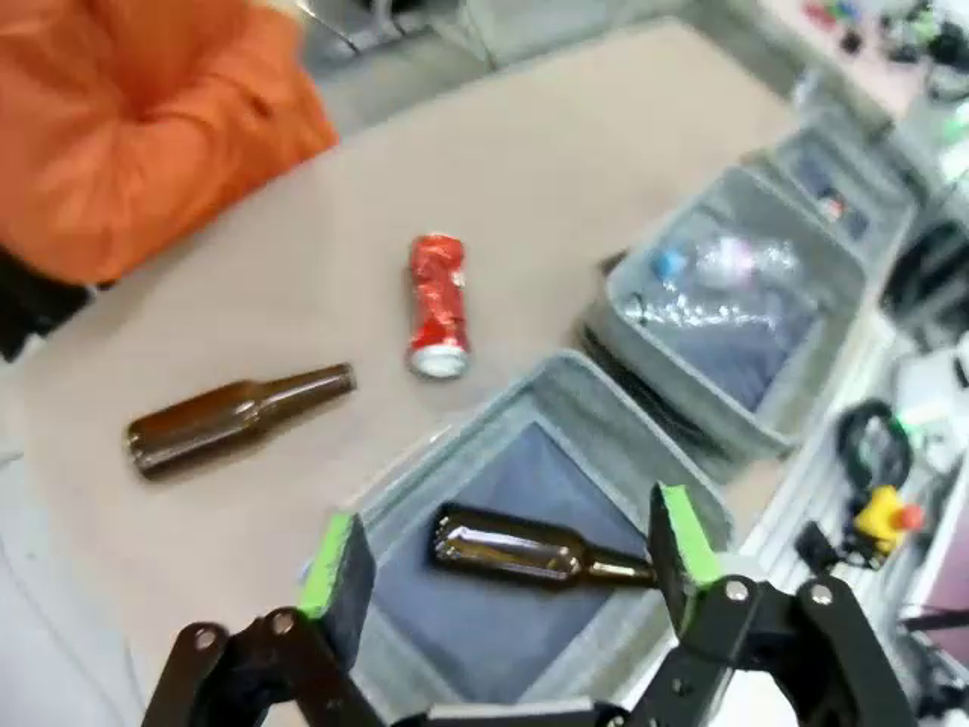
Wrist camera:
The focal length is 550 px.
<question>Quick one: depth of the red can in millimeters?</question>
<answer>471 mm.</answer>
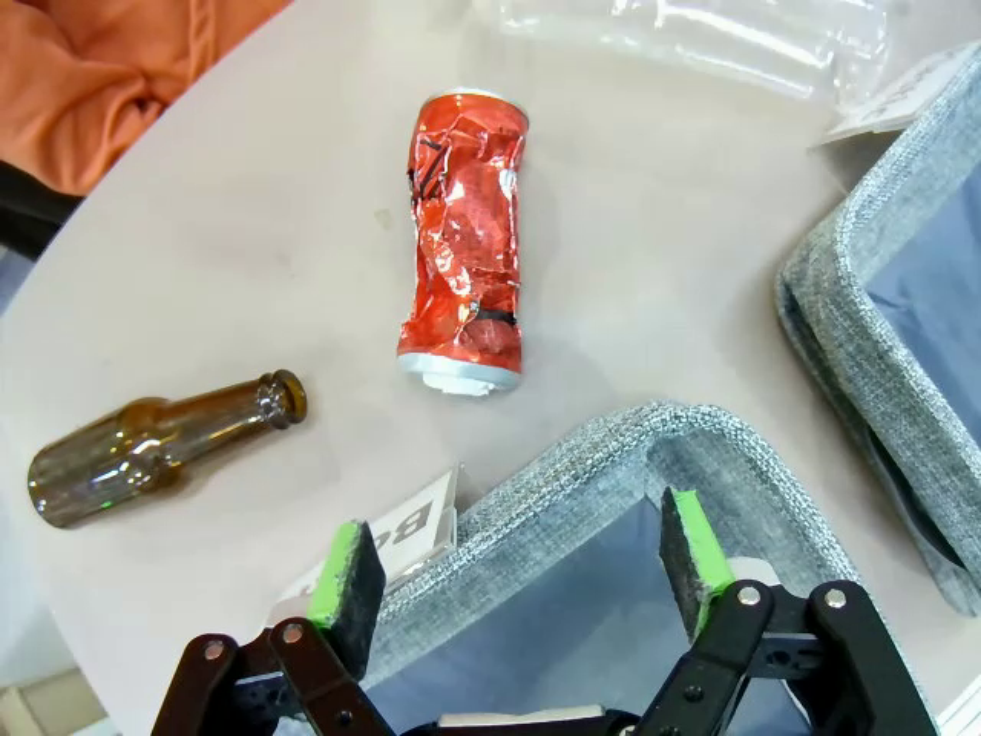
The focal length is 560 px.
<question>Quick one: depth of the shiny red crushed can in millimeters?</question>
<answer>220 mm.</answer>
